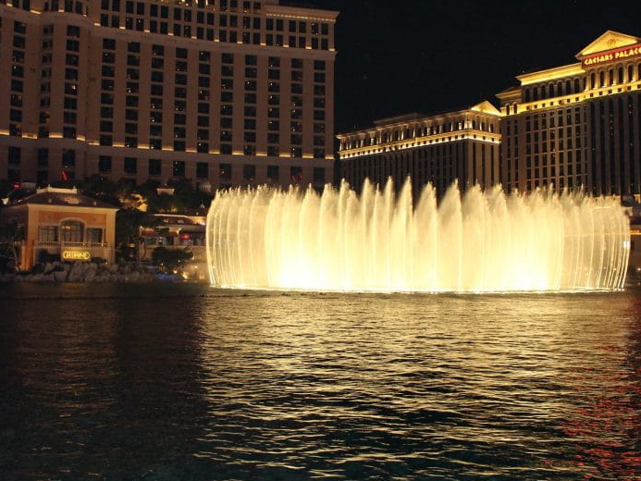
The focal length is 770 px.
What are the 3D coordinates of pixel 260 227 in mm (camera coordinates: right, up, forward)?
(-5071, 1129, 64451)

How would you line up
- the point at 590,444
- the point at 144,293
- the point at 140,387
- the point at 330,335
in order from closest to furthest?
the point at 590,444 < the point at 140,387 < the point at 330,335 < the point at 144,293

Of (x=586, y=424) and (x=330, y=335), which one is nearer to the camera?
(x=586, y=424)

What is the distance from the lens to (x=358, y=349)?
1755 centimetres

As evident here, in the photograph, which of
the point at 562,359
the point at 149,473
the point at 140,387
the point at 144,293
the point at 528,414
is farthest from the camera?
the point at 144,293

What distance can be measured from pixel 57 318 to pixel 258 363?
1401cm

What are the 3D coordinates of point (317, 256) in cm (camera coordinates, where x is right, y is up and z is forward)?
(-20, -111, 5245)

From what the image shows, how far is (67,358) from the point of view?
15769 mm

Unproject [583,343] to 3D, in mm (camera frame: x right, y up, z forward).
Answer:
(6567, -2578, 19388)

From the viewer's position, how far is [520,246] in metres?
52.6

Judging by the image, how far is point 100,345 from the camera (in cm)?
1829

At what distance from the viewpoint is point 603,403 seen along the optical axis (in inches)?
446

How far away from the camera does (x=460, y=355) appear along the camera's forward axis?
1655 cm

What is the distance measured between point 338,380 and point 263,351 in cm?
420

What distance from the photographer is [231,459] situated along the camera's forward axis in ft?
26.4

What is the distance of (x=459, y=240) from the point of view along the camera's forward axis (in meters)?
51.8

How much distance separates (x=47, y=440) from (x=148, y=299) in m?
32.6

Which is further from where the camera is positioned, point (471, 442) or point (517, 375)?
point (517, 375)

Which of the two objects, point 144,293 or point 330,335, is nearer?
point 330,335

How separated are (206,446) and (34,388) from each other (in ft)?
15.8

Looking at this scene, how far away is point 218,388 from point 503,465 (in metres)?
5.59

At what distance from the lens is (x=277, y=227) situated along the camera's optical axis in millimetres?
57650

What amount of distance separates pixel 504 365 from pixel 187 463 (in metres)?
8.73
